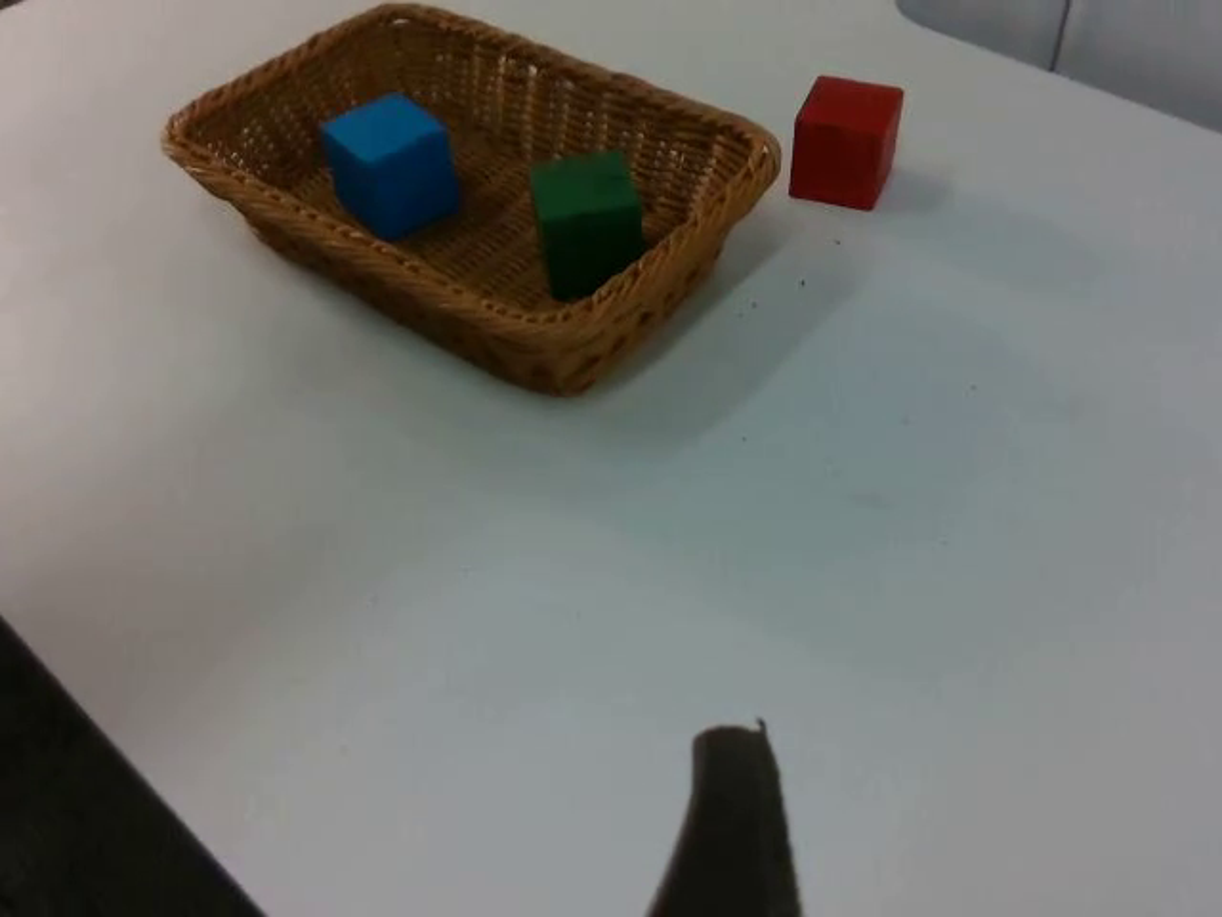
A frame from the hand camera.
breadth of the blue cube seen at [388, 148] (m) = 0.069
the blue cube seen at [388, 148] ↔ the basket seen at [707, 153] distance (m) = 0.165
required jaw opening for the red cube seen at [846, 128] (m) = 0.052
